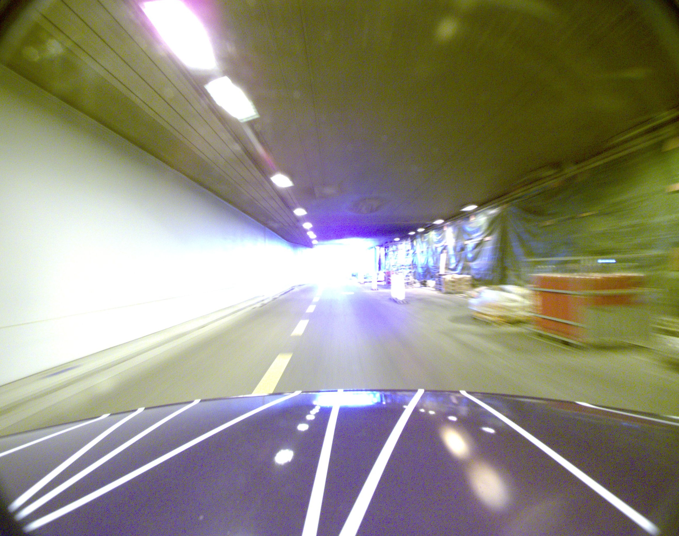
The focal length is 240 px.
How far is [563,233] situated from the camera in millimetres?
7602

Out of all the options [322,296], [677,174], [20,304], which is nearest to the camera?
[20,304]

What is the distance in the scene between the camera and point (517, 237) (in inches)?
374

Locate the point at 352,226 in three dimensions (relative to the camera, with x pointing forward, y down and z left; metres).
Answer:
(16.12, -2.98, -0.83)

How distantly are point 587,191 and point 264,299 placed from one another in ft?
43.5

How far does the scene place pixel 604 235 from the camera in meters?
6.42

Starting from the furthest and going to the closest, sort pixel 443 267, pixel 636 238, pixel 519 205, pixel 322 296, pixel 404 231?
pixel 404 231 → pixel 443 267 → pixel 322 296 → pixel 519 205 → pixel 636 238

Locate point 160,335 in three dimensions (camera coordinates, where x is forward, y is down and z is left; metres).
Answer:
(5.98, 1.61, 4.52)

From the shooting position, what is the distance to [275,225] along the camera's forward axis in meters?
14.4

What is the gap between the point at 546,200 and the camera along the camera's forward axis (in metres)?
8.16

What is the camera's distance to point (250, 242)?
41.4 ft

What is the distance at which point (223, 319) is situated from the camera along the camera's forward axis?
8.04 metres

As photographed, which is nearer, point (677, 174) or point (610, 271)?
point (677, 174)

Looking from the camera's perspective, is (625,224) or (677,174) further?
(625,224)

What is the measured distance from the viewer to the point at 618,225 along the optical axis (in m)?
6.13

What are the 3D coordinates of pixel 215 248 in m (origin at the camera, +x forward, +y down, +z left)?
(8.87, -0.82, 4.64)

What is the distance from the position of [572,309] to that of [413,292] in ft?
34.3

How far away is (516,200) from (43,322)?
44.3 feet

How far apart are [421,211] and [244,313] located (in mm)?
9656

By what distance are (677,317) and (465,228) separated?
8879 millimetres

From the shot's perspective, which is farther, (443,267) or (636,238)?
(443,267)

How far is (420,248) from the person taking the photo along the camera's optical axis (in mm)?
19944

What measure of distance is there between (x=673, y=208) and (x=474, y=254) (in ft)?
24.0
